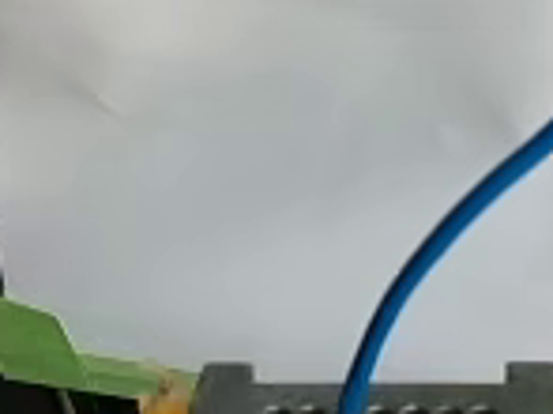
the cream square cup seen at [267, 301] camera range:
Not in this picture.
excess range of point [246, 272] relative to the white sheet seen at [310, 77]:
74 mm.
